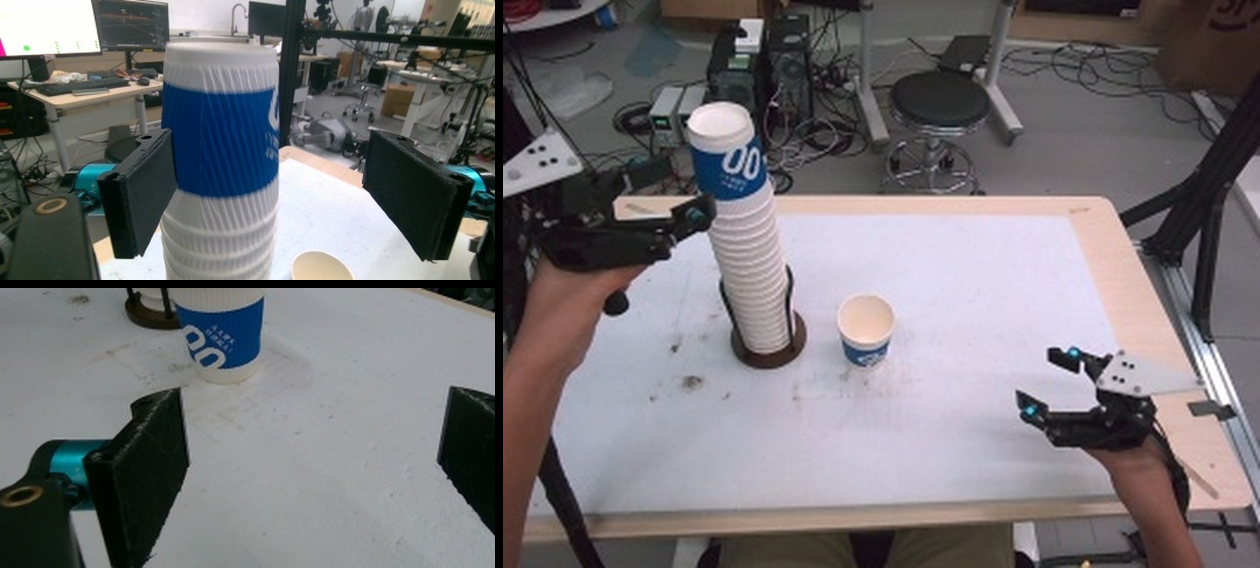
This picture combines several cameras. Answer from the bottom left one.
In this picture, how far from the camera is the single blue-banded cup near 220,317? approx. 26.5 centimeters
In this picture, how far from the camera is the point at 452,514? approx. 20.3 centimeters
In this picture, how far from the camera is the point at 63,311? approx. 43.3 centimeters
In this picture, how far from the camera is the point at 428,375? approx. 31.1 centimeters
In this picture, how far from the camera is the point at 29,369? approx. 34.2 centimeters
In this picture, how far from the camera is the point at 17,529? approx. 6.2 centimeters
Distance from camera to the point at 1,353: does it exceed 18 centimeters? yes
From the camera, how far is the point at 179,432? approx. 10.8 centimeters
